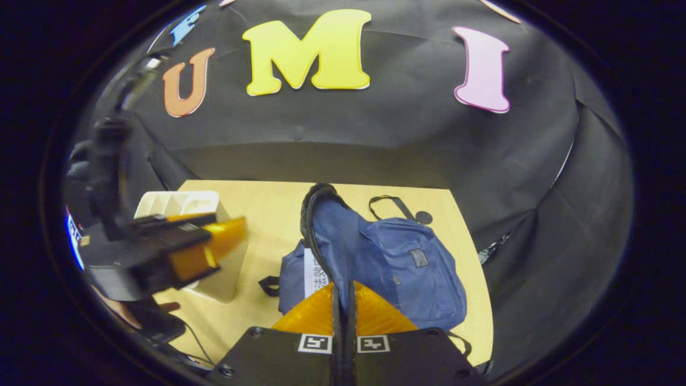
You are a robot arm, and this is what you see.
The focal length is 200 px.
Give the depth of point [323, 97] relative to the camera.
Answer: ~48.6 cm
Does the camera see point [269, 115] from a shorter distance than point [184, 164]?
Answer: yep
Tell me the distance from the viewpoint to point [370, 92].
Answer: ~45.6 cm
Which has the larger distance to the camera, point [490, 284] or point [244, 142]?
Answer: point [490, 284]
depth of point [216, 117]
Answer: ~53.9 cm
